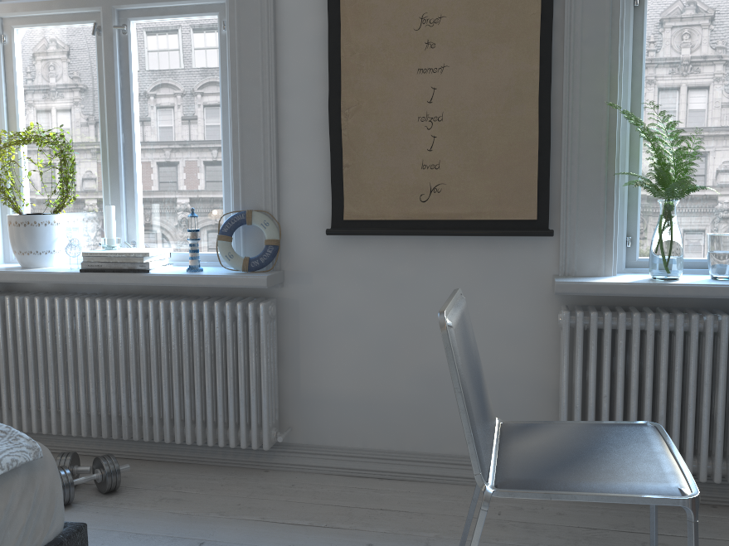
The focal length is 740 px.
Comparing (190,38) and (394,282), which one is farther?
(190,38)

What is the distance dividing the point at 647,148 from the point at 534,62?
0.50 m

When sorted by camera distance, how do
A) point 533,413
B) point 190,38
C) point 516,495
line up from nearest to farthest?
point 516,495, point 533,413, point 190,38

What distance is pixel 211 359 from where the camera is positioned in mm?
2684

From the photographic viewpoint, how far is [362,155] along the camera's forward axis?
8.46 feet

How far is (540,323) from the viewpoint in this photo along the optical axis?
255 centimetres

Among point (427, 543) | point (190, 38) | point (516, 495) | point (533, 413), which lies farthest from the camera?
point (190, 38)

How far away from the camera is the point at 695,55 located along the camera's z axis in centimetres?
246

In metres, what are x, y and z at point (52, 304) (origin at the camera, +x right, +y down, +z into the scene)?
(-1.20, 0.12, 2.81)

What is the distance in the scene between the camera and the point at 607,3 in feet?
7.77

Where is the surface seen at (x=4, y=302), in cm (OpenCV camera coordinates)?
(-141, 12, 286)

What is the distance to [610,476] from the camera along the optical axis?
152 centimetres

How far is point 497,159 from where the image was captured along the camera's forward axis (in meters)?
2.48

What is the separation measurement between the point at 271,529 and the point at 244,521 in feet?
0.36

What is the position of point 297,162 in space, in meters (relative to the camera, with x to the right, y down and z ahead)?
(-0.24, -0.40, 2.67)

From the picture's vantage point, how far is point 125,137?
291cm

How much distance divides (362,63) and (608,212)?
0.97 metres

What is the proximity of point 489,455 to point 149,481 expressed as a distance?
1515 mm

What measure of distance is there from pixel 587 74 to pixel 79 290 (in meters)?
2.06

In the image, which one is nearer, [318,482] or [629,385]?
[629,385]

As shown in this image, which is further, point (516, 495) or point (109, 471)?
point (109, 471)

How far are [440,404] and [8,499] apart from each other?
1.59 metres

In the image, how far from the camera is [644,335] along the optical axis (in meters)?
2.39
